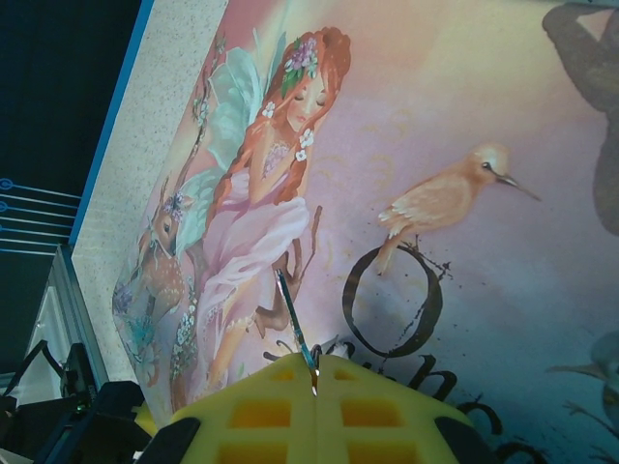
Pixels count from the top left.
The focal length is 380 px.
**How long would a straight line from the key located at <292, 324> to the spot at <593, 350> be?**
Around 0.071 m.

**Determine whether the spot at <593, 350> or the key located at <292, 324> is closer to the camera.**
Should be the spot at <593, 350>.

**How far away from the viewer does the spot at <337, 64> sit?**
The camera is 0.107 m from the spot at <337, 64>.

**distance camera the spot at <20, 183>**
It's roughly 0.547 m from the lens.

